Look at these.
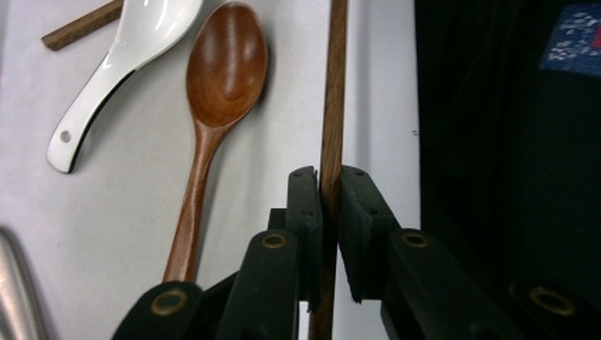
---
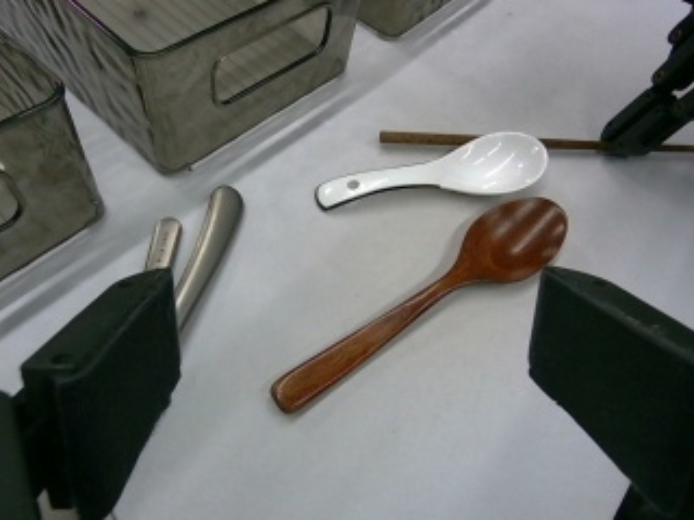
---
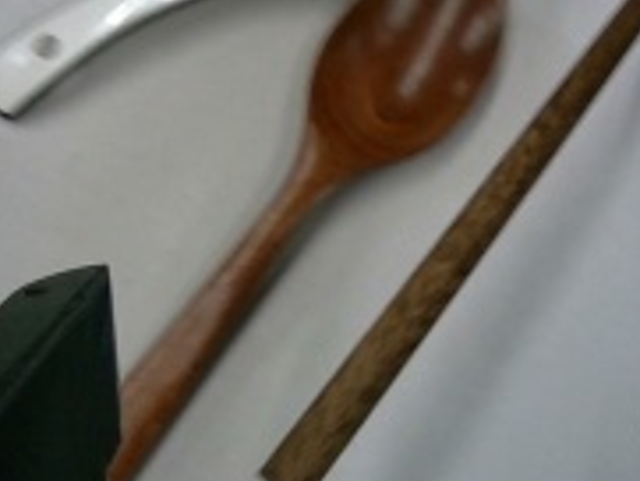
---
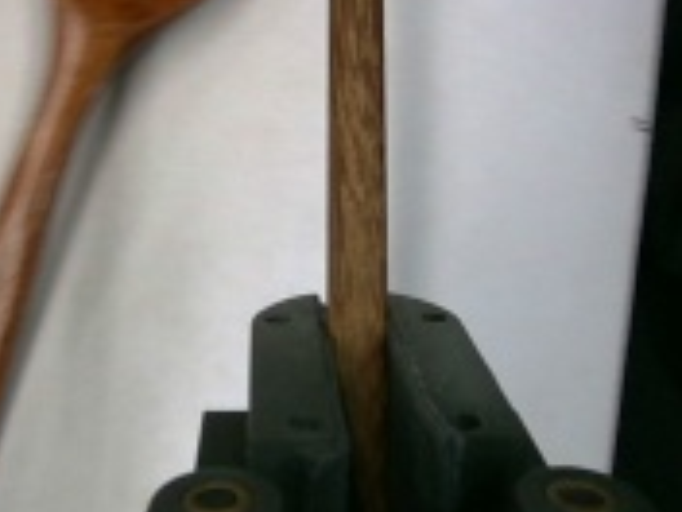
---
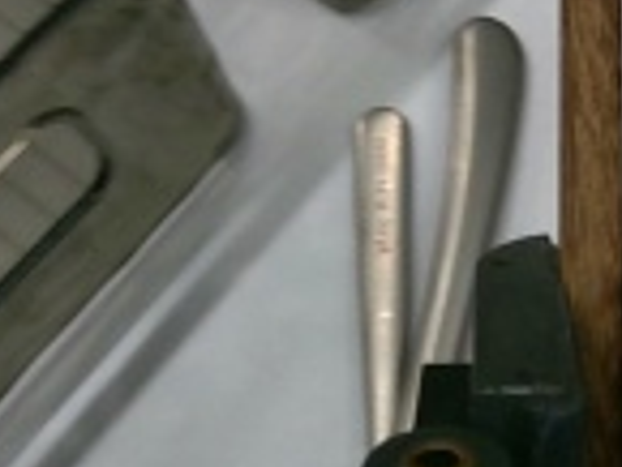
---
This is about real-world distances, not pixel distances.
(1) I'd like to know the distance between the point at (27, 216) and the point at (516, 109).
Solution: 4.6 inches.
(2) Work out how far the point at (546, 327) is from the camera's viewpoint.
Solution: 3.4 inches.
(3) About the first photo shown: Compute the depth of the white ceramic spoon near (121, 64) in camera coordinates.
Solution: 6.3 inches.
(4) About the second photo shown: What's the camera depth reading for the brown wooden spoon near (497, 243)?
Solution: 9.6 inches.
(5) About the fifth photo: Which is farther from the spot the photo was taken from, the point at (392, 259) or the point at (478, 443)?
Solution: The point at (392, 259).
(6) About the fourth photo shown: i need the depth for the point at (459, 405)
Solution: 3.2 inches.
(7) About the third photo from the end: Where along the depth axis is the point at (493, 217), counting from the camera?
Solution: 5.1 inches.
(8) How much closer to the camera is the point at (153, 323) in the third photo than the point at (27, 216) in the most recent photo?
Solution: 2.0 inches.
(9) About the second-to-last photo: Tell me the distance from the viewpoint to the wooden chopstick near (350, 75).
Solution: 4.4 inches.
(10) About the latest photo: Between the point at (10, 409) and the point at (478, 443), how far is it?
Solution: 6.8 inches.
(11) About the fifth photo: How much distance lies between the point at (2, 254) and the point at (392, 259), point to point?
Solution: 3.6 inches.
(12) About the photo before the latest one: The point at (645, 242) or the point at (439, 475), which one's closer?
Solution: The point at (439, 475).
